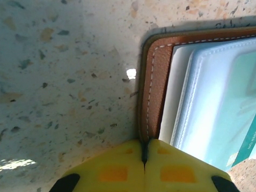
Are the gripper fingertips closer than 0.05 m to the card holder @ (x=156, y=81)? yes
